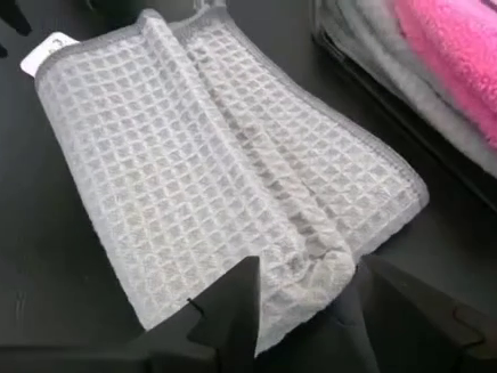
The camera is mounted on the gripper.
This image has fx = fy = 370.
In the wrist camera's image, what's the vertical gap between the white towel seen at (214,181) and the gripper's pointing direction? Roughly is fine. -> Around 10 mm up, I think.
Euclidean distance, fingertips → the grey towel seen at (374,46)? Roughly is fine. -> 130 mm in a straight line.
Along the tool's pointing axis, how far past the tip is the white towel seen at (214,181)? Roughly is fine. -> 58 mm ahead.
lateral offset of the white towel seen at (214,181) from the gripper fingers? Roughly is fine. -> Roughly 36 mm to the left for the white towel seen at (214,181).
